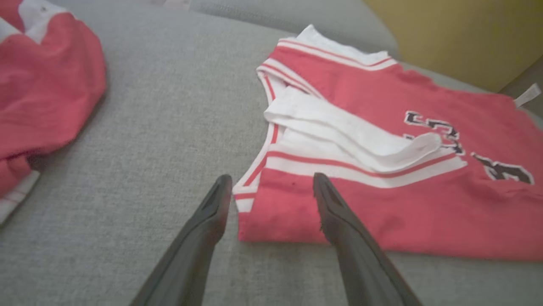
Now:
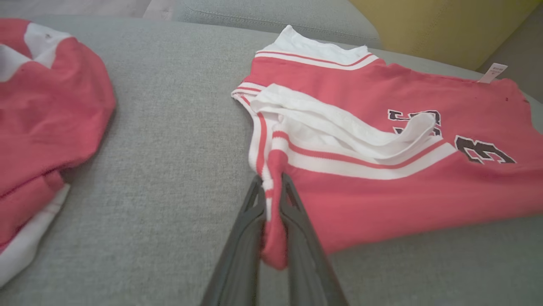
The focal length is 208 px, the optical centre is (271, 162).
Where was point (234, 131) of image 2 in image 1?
[230, 131]
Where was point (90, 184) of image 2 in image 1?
[62, 173]
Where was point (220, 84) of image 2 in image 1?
[223, 79]
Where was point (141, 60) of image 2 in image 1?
[143, 46]
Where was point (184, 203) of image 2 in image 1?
[161, 207]
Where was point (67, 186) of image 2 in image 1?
[35, 173]
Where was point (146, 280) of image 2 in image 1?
[104, 291]
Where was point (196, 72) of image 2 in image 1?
[199, 63]
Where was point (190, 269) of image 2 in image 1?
hidden
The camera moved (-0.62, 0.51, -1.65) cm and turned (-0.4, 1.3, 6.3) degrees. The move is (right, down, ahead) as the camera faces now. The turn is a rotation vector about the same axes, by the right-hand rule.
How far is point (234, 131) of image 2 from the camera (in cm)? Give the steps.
In image 1: (230, 131)
Lens distortion: small
With the camera's turn undone = (230, 131) rotated by (0.4, -1.3, -6.3) degrees = (222, 134)
Parallax in x = 222 - 234 = -12 px
Pixels from centre = 222 - 271 = -49 px
Depth = (focal length * move right - pixels from centre * move ahead) / parallax = (208 * (-0.62) - (-49) * (-1.65)) / (-12) = (-128.96 - 80.85) / (-12) = -209.81 / (-12) = 17.5 cm
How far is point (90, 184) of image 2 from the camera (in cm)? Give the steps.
In image 1: (62, 173)
Lens distortion: too large to triangulate
Depth ~ 12.6 cm
